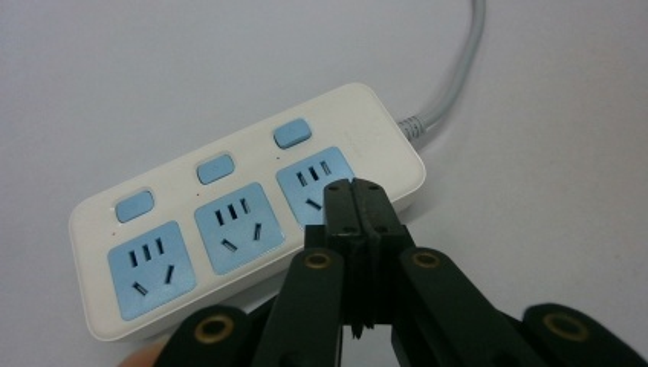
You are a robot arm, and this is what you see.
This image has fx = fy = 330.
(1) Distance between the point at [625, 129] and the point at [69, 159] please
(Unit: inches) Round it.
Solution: 13
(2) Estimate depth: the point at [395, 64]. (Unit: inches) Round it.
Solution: 9
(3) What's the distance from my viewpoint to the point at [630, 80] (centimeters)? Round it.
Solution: 21
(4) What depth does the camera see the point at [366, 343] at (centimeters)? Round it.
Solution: 16
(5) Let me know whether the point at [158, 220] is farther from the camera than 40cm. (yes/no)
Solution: No
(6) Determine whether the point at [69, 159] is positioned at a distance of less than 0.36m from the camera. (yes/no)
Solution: Yes
